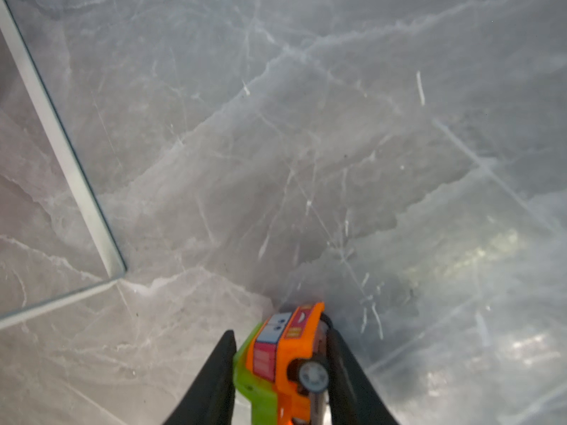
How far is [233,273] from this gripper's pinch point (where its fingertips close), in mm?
35

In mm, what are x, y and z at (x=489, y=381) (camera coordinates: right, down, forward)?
(73, 56, 87)

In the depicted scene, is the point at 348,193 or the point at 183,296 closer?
the point at 348,193

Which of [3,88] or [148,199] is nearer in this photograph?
[148,199]

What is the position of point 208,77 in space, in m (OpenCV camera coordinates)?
(-0.036, -0.061, 0.112)

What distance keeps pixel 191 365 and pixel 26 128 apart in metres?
0.18

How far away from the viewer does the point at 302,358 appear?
77mm

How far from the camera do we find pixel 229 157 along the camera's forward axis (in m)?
0.11

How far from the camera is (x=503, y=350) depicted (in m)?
0.09

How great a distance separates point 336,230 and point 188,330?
0.09 metres

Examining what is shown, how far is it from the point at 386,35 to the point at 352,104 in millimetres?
26

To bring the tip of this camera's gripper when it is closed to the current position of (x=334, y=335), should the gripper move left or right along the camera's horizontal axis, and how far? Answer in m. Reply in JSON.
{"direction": "right", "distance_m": 0.021}

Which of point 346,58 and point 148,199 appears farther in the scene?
point 148,199

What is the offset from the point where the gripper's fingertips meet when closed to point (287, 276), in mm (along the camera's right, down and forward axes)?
(4, -21, 10)

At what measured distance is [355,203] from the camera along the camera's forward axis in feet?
0.32

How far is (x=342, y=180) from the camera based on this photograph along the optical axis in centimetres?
9.7

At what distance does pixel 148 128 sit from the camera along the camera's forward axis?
12.4cm

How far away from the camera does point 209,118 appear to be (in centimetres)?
11.3

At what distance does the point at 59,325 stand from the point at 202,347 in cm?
10.6

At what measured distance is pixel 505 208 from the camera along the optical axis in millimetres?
82

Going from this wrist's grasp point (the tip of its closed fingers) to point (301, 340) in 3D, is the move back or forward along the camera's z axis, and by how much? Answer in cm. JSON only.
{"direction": "back", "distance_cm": 1.8}

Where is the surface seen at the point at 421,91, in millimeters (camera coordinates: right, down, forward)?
(51, -42, 87)

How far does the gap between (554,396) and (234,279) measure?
0.12 m

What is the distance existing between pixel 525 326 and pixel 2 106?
30.3cm

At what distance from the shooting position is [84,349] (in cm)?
14.6

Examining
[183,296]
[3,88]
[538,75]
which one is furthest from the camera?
[3,88]

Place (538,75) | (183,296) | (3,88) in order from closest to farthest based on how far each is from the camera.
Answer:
(538,75), (183,296), (3,88)
